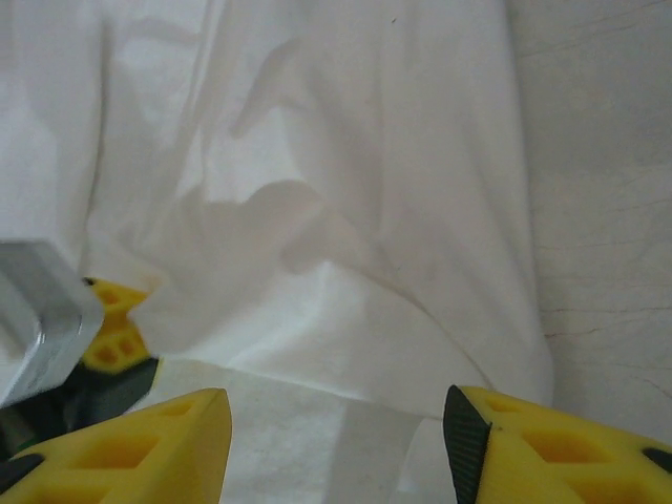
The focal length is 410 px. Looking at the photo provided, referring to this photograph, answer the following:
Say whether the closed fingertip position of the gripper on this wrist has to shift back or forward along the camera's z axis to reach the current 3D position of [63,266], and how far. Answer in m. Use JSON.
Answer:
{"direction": "forward", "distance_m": 0.046}

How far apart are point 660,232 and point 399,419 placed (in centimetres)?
13.5

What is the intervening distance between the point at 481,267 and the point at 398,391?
7.0 cm

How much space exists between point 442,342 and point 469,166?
0.274 feet

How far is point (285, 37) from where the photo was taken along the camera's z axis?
0.811 ft

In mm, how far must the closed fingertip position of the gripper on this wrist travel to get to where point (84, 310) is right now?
90

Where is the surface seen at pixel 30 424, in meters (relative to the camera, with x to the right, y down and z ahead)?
(-0.115, 0.065, 0.156)

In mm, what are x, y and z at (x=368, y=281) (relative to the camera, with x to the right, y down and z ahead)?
(19, 14, 208)

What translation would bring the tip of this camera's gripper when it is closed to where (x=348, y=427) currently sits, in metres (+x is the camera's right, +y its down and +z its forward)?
(0.007, 0.052, 0.112)

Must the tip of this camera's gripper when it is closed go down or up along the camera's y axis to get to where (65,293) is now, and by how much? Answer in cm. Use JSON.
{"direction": "up", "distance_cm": 2.2}

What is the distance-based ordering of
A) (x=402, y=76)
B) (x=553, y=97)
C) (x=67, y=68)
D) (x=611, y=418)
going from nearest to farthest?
(x=611, y=418), (x=553, y=97), (x=402, y=76), (x=67, y=68)

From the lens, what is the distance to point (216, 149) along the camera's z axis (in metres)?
0.260

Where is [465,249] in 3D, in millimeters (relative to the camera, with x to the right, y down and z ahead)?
(62, -2, 191)

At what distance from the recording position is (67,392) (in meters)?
0.168

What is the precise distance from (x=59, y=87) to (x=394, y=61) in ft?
0.943

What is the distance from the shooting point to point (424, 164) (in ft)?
0.667

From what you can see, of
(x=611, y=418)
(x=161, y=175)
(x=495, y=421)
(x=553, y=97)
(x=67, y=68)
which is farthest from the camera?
(x=67, y=68)

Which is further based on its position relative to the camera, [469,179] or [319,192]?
[319,192]

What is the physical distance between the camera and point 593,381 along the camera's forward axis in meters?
0.165

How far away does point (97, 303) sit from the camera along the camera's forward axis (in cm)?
13.6

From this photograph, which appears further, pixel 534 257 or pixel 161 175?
pixel 161 175

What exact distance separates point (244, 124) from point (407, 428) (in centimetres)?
19.4

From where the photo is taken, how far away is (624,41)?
173 mm

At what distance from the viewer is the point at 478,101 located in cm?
19.6

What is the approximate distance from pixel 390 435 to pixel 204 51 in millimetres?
261

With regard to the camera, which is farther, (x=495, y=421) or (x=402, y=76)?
(x=402, y=76)

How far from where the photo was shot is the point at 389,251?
0.675ft
